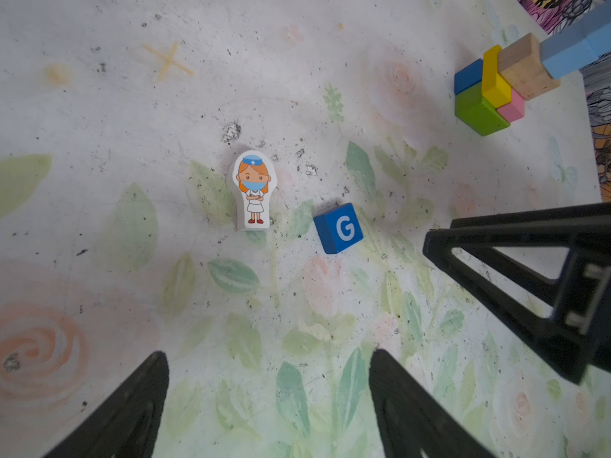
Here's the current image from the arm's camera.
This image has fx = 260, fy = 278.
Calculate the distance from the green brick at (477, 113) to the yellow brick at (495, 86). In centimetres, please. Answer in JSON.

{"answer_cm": 3.2}

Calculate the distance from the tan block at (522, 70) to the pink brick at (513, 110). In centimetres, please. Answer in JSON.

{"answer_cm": 3.9}

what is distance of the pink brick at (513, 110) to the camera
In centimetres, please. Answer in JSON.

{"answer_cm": 29.7}

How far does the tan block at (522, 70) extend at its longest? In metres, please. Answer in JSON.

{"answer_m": 0.064}

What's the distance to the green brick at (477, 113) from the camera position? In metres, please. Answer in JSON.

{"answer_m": 0.309}

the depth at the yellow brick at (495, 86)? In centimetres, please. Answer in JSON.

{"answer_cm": 28.2}

